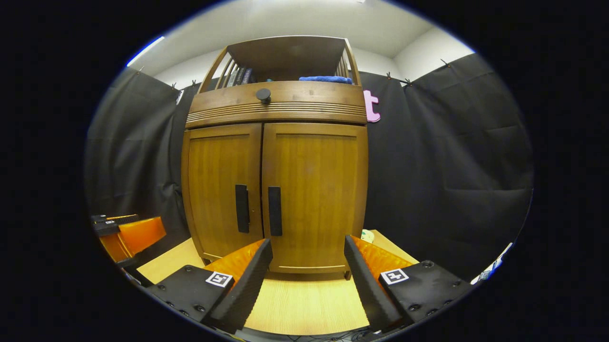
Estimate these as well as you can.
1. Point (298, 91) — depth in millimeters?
379 mm.
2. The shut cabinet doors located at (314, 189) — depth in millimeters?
391 mm.
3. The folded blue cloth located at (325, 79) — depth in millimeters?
413 mm.
